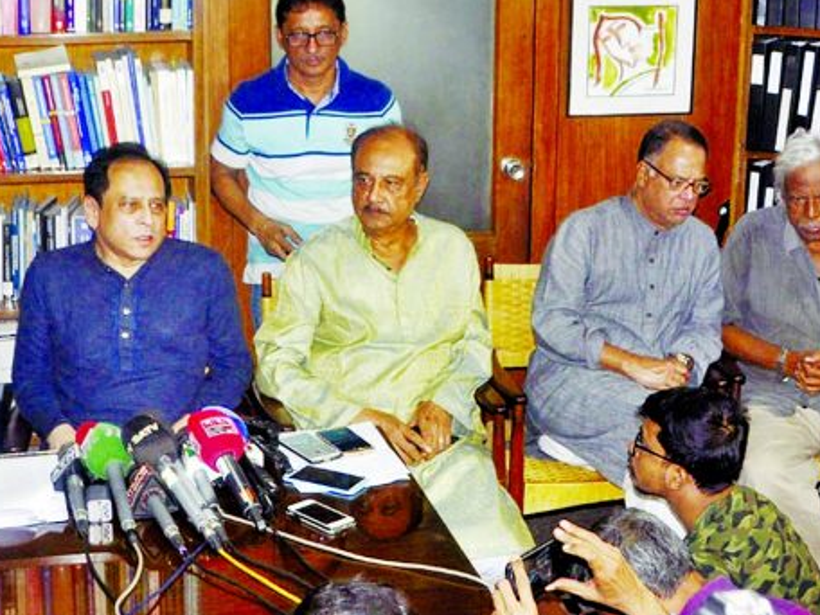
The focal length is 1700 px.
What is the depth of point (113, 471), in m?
2.824
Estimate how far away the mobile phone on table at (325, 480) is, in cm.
302.9
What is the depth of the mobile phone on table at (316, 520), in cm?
286.3
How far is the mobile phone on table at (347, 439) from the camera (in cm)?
324.0
